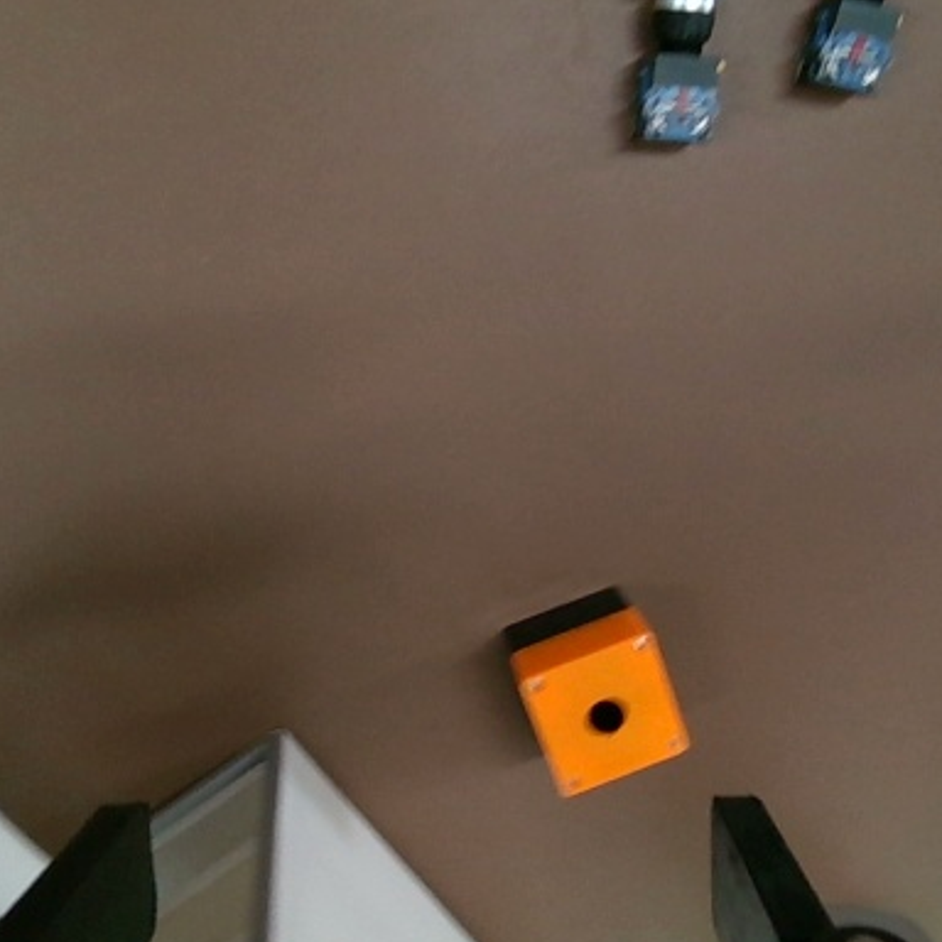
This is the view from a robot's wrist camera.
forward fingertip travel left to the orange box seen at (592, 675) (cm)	32
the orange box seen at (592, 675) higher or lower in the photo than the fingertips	higher
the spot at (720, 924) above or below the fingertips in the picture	below
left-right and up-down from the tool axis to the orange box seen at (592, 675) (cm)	6 to the right, 9 down
